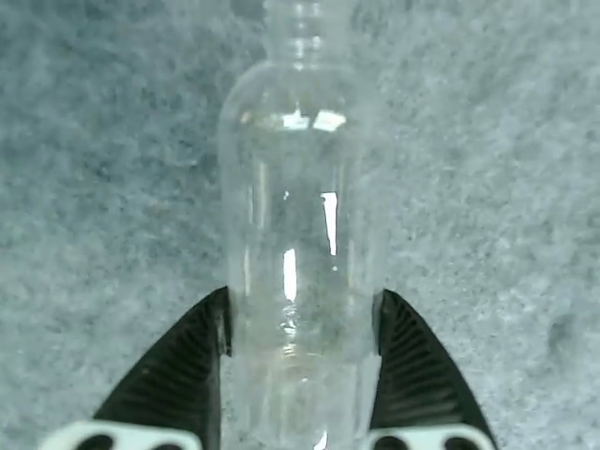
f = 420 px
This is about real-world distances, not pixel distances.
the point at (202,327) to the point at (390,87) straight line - 8.0 centimetres
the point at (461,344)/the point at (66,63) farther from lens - the point at (461,344)
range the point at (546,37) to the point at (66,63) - 12.8 centimetres
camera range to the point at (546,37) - 11.2 centimetres
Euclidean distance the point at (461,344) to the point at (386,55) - 9.7 centimetres
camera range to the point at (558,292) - 13.9 centimetres
